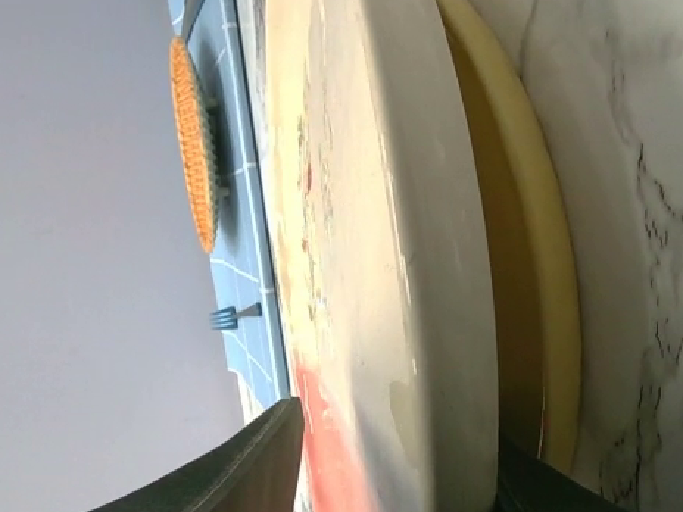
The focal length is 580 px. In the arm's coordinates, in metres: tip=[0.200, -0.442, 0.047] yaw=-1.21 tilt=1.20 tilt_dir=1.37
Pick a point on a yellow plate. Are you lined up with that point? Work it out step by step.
Yellow plate: pixel (526, 224)
Going straight down, the gripper lands at: (482, 391)
Gap right in the picture: about 0.031 m
Gap up in the picture: about 0.052 m
Picture right, in the arm's axes = (cos(yaw), sin(yaw)) = (cos(-1.21), sin(-1.21)) = (0.353, -0.936)
Picture up, in the arm's axes = (-sin(yaw), cos(yaw)) = (0.936, 0.353)
Move = gap right * picture right + gap up * picture up = 0.031 * (0.353, -0.936) + 0.052 * (0.936, 0.353) = (0.060, -0.011) m
Goal = tip + move = (0.200, -0.442) + (0.060, -0.011) = (0.260, -0.453) m
Distance to move = sqrt(0.060^2 + (-0.011)^2) = 0.061 m
Lined up (within 0.02 m)? 0.061 >= 0.02, so no
